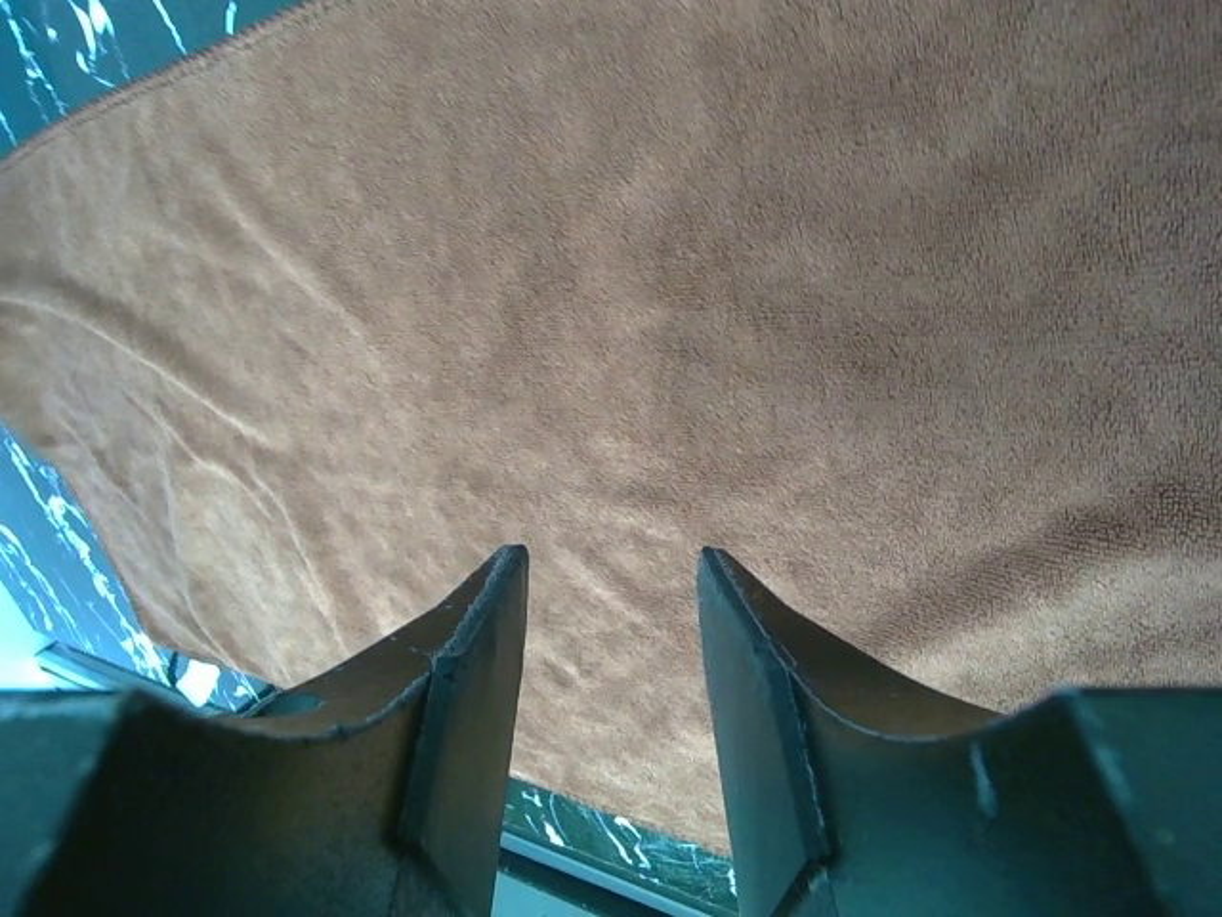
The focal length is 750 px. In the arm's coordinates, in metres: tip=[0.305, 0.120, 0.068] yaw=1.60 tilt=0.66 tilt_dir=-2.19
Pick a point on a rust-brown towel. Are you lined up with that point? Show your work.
Rust-brown towel: pixel (833, 291)
Where the gripper would land, going straight down: (730, 450)
Error right in the image: about 0.021 m
Error up in the image: about 0.044 m
Image right, in the arm's axes = (cos(yaw), sin(yaw)) = (cos(1.60), sin(1.60)) = (-0.029, 1.000)
Image up, in the arm's axes = (-sin(yaw), cos(yaw)) = (-1.000, -0.029)
Move = error right * image right + error up * image up = 0.021 * (-0.029, 1.000) + 0.044 * (-1.000, -0.029) = (-0.045, 0.020) m
Goal = tip + move = (0.305, 0.120) + (-0.045, 0.020) = (0.260, 0.140) m
Distance to move = sqrt((-0.045)^2 + 0.020^2) = 0.049 m
Lined up (within 0.02 m)? 0.049 >= 0.02, so no
